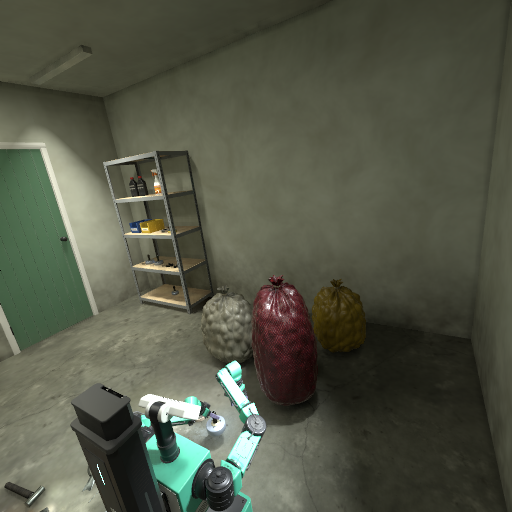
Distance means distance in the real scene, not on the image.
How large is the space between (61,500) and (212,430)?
0.817 m

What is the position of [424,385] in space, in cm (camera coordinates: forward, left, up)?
(187.0, -112.5, -86.5)

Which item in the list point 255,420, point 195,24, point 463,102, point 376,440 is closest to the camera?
point 255,420

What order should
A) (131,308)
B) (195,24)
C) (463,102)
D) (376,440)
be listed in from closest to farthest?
(376,440) < (463,102) < (195,24) < (131,308)

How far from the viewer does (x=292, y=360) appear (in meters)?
1.636

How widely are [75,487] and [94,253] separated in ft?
8.553

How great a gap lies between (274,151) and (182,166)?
1185 millimetres

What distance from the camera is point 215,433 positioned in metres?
1.595

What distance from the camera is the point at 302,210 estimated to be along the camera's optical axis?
2641mm

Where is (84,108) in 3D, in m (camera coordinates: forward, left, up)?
(3.331, 2.040, 1.754)

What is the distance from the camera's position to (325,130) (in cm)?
232.1

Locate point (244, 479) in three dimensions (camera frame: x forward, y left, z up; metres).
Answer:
(1.437, 0.059, -1.147)

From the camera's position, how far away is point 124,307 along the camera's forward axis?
12.046 feet

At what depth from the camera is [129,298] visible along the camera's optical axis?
3.946 m

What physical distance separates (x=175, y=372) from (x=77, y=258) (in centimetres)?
201.7

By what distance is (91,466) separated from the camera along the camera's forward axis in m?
0.808

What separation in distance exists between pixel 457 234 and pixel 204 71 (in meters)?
2.646

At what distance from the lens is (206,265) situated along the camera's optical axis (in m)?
3.458

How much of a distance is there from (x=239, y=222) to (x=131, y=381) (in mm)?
1790

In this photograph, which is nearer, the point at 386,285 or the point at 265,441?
the point at 265,441

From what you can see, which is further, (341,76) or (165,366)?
(165,366)

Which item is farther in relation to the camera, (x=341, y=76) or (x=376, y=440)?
(x=341, y=76)

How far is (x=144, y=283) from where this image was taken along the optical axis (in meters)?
4.169
